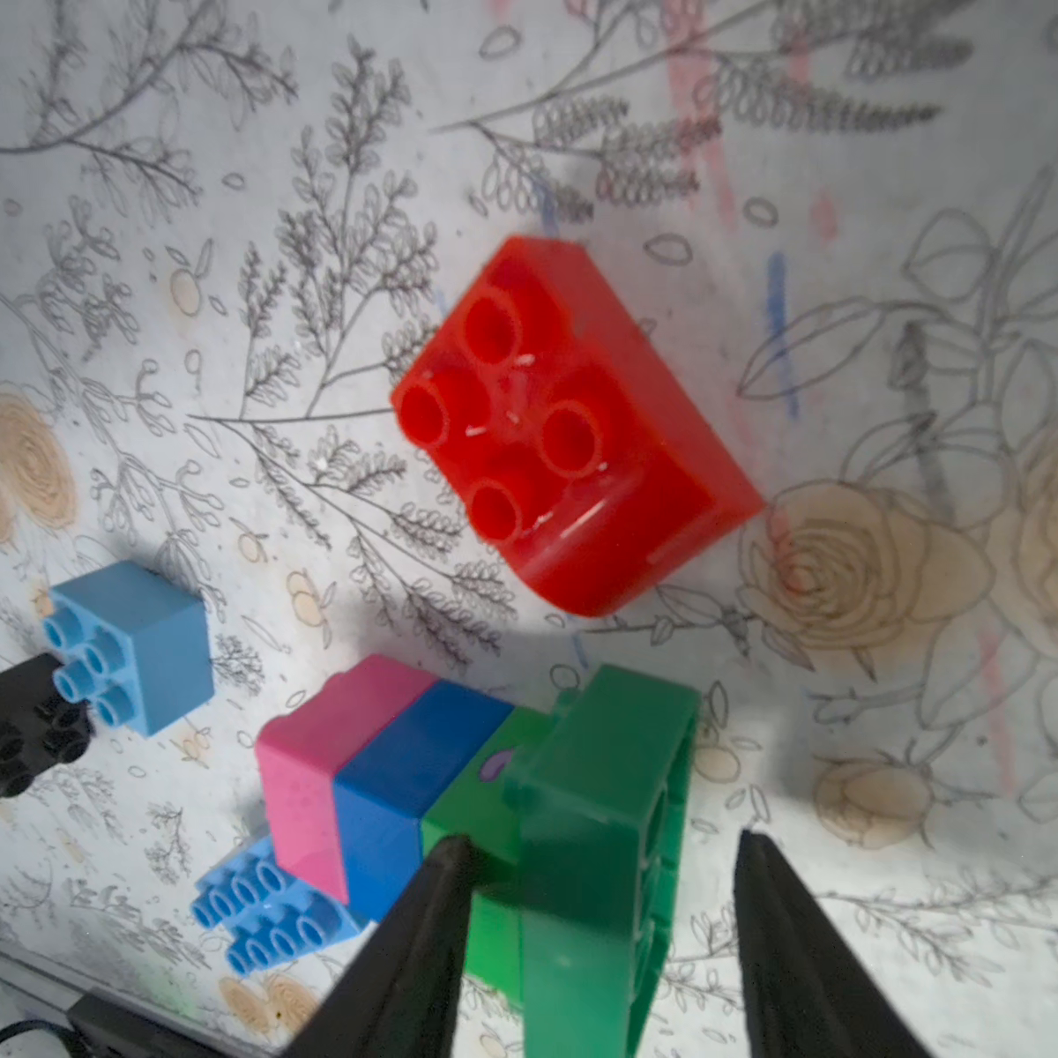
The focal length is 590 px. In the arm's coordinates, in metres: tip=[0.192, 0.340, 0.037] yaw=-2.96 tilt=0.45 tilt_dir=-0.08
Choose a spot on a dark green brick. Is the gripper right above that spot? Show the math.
Dark green brick: pixel (607, 807)
Spot straight below the gripper: (605, 867)
Error right in the image ≈ 0.002 m
Error up in the image ≈ 0.015 m
Image right, in the arm's axes = (cos(yaw), sin(yaw)) = (cos(-2.96), sin(-2.96)) = (-0.984, -0.181)
Image up, in the arm's axes = (-sin(yaw), cos(yaw)) = (0.181, -0.984)
Move = error right * image right + error up * image up = 0.002 * (-0.984, -0.181) + 0.015 * (0.181, -0.984) = (0.001, -0.015) m
New position = tip + move = (0.192, 0.340) + (0.001, -0.015) = (0.193, 0.325) m
Length of the move = sqrt(0.001^2 + (-0.015)^2) = 0.015 m
Lined up (within 0.02 m)? 0.015 < 0.02, so yes
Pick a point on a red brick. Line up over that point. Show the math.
Red brick: pixel (560, 421)
Spot straight below the gripper: (605, 867)
Error right in the image ≈ -0.007 m
Error up in the image ≈ 0.066 m
Image right, in the arm's axes = (cos(yaw), sin(yaw)) = (cos(-2.96), sin(-2.96)) = (-0.984, -0.181)
Image up, in the arm's axes = (-sin(yaw), cos(yaw)) = (0.181, -0.984)
Move = error right * image right + error up * image up = -0.007 * (-0.984, -0.181) + 0.066 * (0.181, -0.984) = (0.019, -0.064) m
New position = tip + move = (0.192, 0.340) + (0.019, -0.064) = (0.211, 0.276) m
Length of the move = sqrt(0.019^2 + (-0.064)^2) = 0.067 m
Lined up before moving (within 0.02 m)? 0.067 >= 0.02, so no
